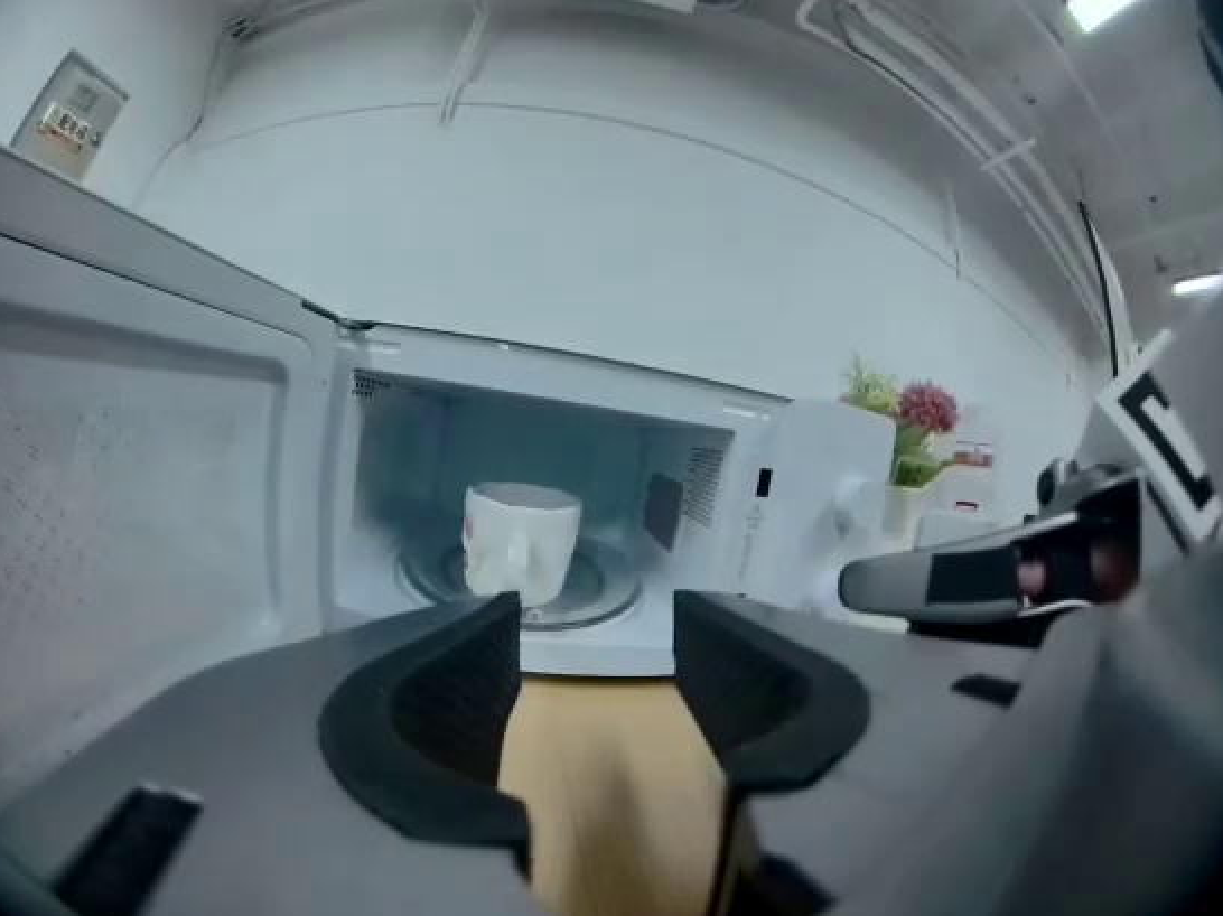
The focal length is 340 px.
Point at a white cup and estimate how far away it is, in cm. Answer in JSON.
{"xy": [520, 536], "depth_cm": 24.3}
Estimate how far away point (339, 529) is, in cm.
21.1
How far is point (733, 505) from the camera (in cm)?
24.8
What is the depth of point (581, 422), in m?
0.485
